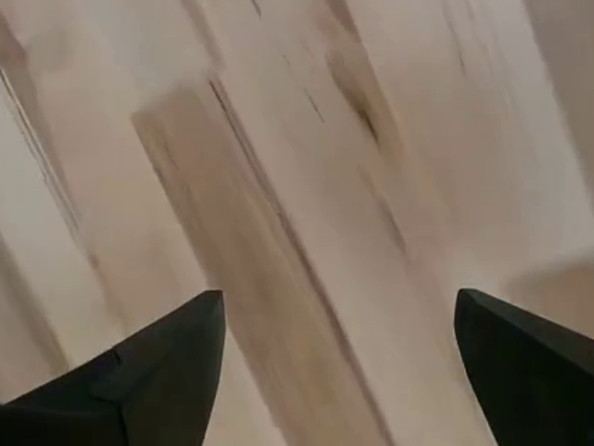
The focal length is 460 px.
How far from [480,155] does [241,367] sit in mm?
122

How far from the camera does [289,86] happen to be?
15.1 centimetres

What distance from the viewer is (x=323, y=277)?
0.546 ft

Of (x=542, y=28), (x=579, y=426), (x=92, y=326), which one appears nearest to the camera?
(x=579, y=426)

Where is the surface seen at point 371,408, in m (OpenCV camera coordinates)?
(0.029, 0.072, 0.175)

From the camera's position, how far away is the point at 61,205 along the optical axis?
194 millimetres

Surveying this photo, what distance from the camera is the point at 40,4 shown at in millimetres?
172

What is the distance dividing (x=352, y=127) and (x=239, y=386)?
0.378 ft

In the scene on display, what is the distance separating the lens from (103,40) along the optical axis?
16.8 cm

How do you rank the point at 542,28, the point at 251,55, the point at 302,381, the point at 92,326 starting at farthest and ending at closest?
the point at 92,326, the point at 302,381, the point at 251,55, the point at 542,28

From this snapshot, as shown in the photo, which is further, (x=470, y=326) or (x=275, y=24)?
(x=275, y=24)

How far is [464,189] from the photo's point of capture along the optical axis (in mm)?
144

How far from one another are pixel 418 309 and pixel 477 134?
0.062 meters

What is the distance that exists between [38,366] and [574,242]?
0.776 ft

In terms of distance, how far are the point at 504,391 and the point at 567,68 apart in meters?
0.095

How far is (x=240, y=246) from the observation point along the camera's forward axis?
173 mm

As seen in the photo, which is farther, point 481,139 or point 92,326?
point 92,326

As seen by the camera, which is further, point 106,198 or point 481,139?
point 106,198

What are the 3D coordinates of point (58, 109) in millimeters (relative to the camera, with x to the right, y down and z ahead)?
(-94, -45, 182)

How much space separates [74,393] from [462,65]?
12.9cm

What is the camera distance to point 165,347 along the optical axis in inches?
2.90

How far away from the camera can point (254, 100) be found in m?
0.156

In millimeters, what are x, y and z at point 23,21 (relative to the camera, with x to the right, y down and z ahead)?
(-105, -77, 176)
